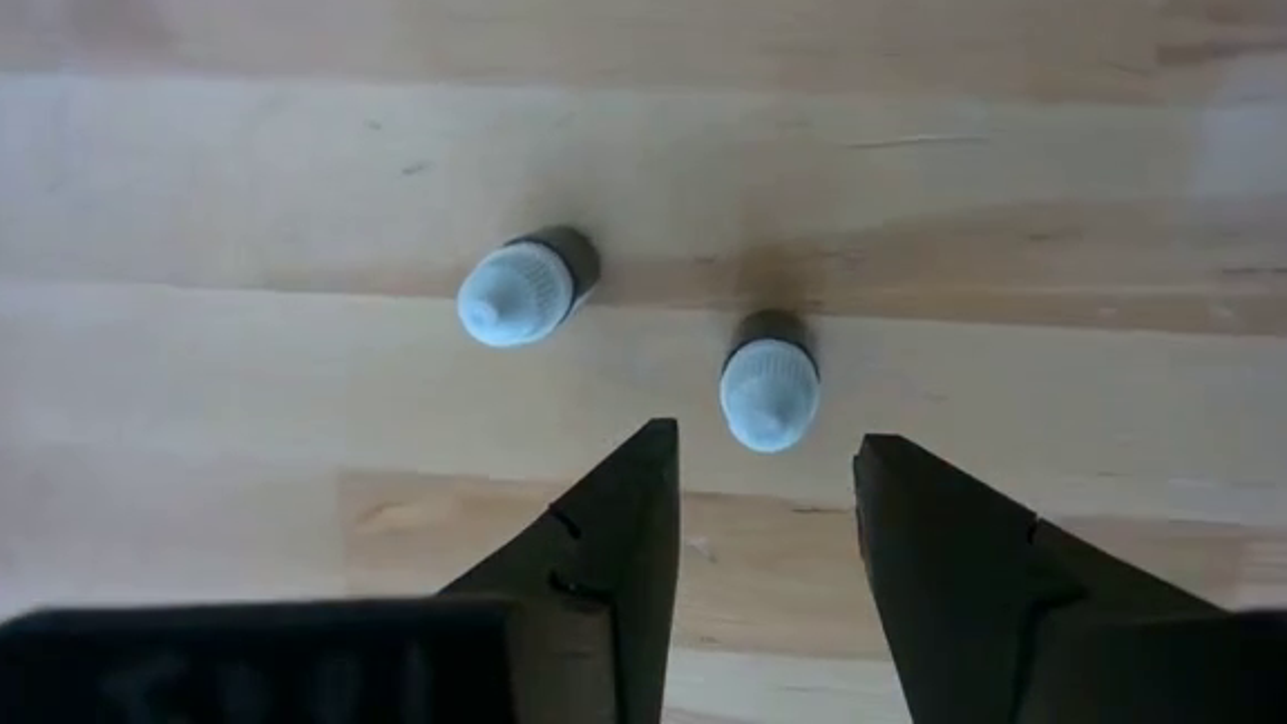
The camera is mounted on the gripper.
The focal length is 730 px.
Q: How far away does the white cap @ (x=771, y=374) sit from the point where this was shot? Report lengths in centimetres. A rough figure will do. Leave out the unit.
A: 13
